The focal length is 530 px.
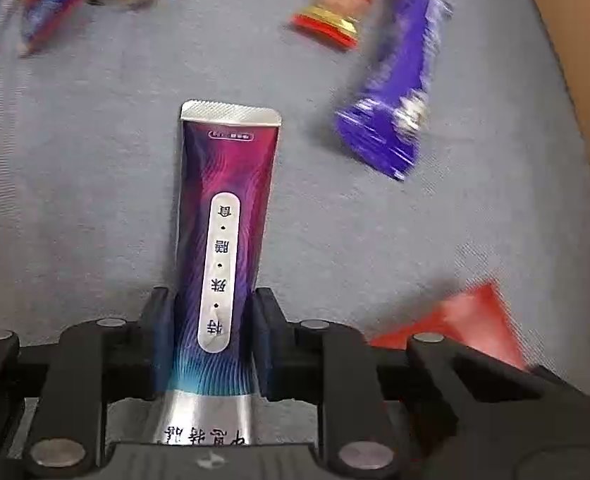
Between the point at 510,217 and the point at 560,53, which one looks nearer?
the point at 510,217

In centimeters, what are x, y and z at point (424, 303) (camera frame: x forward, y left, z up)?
(19.6, -5.0, -2.5)

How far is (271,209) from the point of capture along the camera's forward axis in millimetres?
198

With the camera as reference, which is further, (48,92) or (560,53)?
(560,53)

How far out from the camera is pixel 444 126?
8.97 inches

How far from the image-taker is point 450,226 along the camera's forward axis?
21.0 centimetres

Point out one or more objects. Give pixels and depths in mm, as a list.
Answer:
- purple packet [226,218]: 151 mm

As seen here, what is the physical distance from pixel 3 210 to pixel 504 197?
20.6cm

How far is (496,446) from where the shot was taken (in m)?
0.07

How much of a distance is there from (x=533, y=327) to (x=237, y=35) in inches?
7.17

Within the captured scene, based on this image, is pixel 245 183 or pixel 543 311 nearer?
pixel 245 183

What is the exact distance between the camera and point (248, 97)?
0.21 m

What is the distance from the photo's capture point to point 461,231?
8.26 inches

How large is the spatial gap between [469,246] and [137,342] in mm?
151

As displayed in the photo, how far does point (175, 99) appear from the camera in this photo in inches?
8.21

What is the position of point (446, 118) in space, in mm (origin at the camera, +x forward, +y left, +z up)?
(229, -70, 53)

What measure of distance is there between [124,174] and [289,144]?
0.07 metres

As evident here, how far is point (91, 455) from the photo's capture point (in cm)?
6.1
